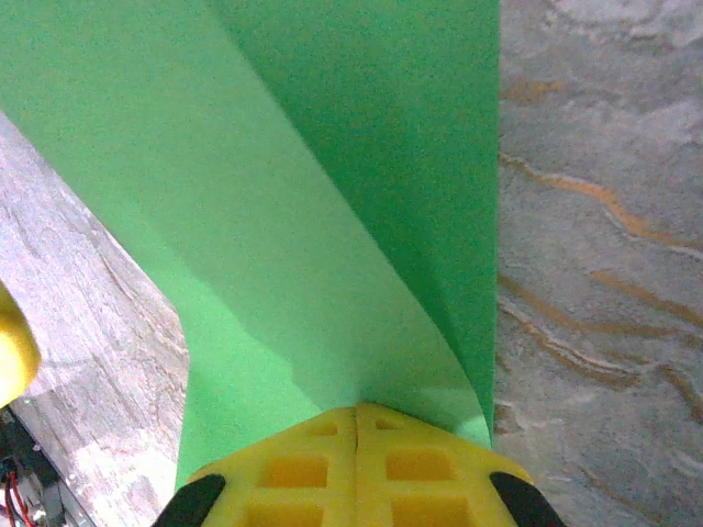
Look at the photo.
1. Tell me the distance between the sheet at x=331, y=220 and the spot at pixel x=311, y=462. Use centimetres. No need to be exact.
4 cm or so.
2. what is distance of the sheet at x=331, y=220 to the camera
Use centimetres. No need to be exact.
Looks like 9 cm.
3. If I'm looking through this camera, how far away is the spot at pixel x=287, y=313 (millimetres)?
100 mm.
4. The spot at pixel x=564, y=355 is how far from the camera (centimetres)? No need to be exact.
Somewhere near 6 cm.
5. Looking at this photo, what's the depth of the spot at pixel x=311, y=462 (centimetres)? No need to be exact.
About 7 cm.
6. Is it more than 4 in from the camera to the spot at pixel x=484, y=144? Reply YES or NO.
NO
